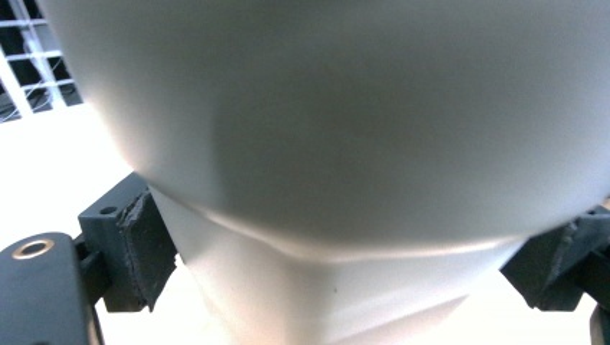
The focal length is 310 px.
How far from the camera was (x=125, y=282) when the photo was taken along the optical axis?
0.072 metres

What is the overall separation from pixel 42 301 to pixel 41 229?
0.886 feet

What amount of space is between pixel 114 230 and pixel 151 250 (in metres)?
0.012

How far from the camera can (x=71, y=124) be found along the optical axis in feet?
1.253

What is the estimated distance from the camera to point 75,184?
298 mm

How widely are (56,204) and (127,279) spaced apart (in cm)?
27.6

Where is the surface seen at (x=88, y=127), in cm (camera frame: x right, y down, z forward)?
(-26.7, -5.6, 38.2)

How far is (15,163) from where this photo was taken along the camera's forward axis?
318 millimetres

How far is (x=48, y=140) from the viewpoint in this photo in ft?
1.160

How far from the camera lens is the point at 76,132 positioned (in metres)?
0.369

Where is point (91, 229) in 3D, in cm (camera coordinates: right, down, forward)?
(-4.7, 1.2, 6.8)

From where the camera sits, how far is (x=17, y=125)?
0.370 meters

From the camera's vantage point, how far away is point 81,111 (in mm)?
408

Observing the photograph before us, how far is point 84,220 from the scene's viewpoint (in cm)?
6.8

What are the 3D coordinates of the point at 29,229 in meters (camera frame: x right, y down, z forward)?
(-0.229, 0.047, 0.257)
